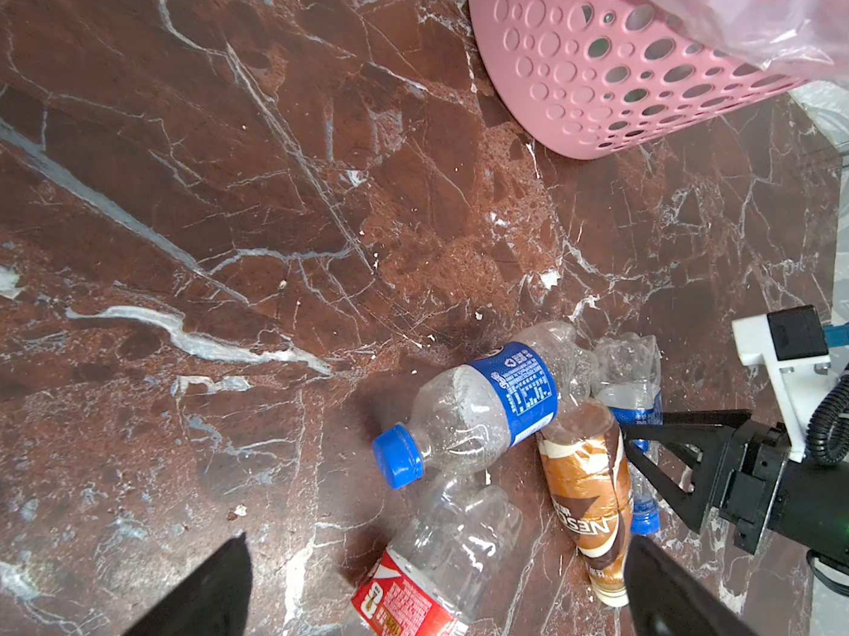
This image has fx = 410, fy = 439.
how much sideways and how much vertical for the gripper to target the red-label bottle @ (412, 602)
Measure in millimetres. Reply in plain English.
Answer:
Getting the TCP in line with the red-label bottle @ (412, 602) takes 11 millimeters left and 125 millimeters down.
Could you work out how far sideways the hand must move to line up with the brown-wrapped bottle @ (586, 492) (millimetres)? Reply in plain English.
Answer:
The side-to-side move that centers the gripper on the brown-wrapped bottle @ (586, 492) is 105 millimeters right.
In the approach direction, what's the distance between the fingertips and the brown-wrapped bottle @ (586, 492) (millimetres)? Reply in plain English.
Answer:
For the fingertips to be even with the brown-wrapped bottle @ (586, 492), the arm must advance 141 millimeters.
Along the line the hand is pointing, how far ahead of the fingertips does the red-label bottle @ (412, 602) lie (millimetres)? Reply in plain English.
Answer:
Only counting the approach direction, the red-label bottle @ (412, 602) is forward of the fingertip plane by 69 millimeters.
